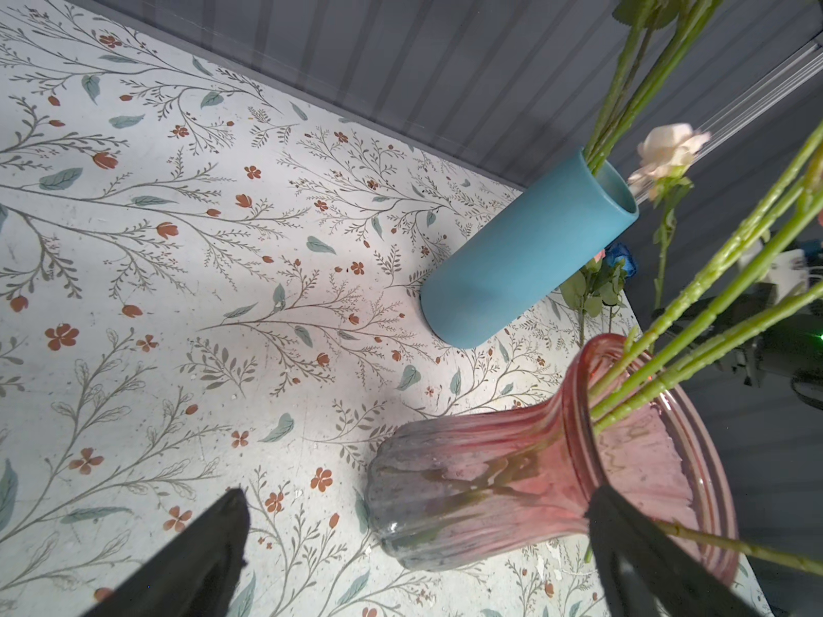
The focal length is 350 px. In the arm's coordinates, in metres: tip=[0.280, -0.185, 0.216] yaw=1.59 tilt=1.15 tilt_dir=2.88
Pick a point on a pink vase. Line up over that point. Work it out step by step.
Pink vase: pixel (481, 485)
Where the gripper would land: (267, 538)
Error right in the picture ≈ 0.086 m
Error up in the picture ≈ 0.020 m
Picture right, in the arm's axes = (cos(yaw), sin(yaw)) = (cos(1.59), sin(1.59)) = (-0.019, 1.000)
Picture up, in the arm's axes = (-sin(yaw), cos(yaw)) = (-1.000, -0.019)
Move = error right * picture right + error up * picture up = 0.086 * (-0.019, 1.000) + 0.020 * (-1.000, -0.019) = (-0.022, 0.086) m
Goal = tip + move = (0.280, -0.185) + (-0.022, 0.086) = (0.258, -0.099) m
Distance to move = sqrt((-0.022)^2 + 0.086^2) = 0.089 m
Already lined up (within 0.02 m)? 0.089 >= 0.02, so no
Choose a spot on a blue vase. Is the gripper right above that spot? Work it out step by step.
Blue vase: pixel (574, 211)
Where the gripper would land: (267, 538)
Error right in the picture ≈ 0.140 m
Error up in the picture ≈ 0.192 m
Picture right, in the arm's axes = (cos(yaw), sin(yaw)) = (cos(1.59), sin(1.59)) = (-0.019, 1.000)
Picture up, in the arm's axes = (-sin(yaw), cos(yaw)) = (-1.000, -0.019)
Move = error right * picture right + error up * picture up = 0.140 * (-0.019, 1.000) + 0.192 * (-1.000, -0.019) = (-0.195, 0.136) m
Goal = tip + move = (0.280, -0.185) + (-0.195, 0.136) = (0.085, -0.049) m
Distance to move = sqrt((-0.195)^2 + 0.136^2) = 0.238 m
Lined up (within 0.02 m)? 0.238 >= 0.02, so no
